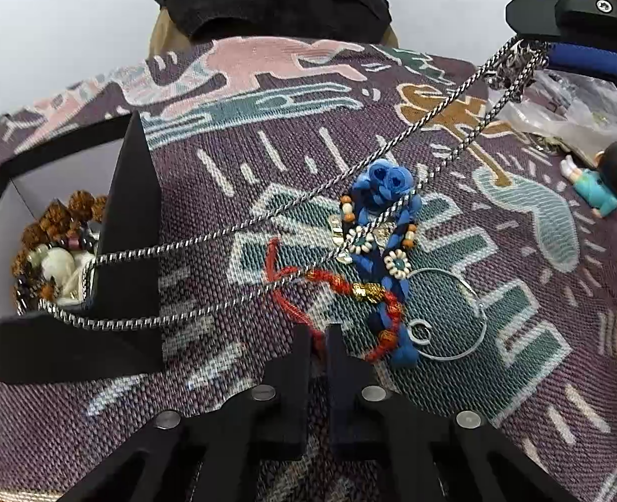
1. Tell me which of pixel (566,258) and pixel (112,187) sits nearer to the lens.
Pixel (112,187).
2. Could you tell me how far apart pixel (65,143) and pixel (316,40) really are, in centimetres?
About 34.7 centimeters.
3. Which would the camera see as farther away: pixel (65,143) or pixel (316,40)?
Pixel (316,40).
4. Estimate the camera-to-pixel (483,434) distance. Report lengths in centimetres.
About 5.2 centimeters.
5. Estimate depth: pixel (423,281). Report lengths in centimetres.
About 15.1 centimeters.
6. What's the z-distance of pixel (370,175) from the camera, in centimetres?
About 15.7 centimeters.
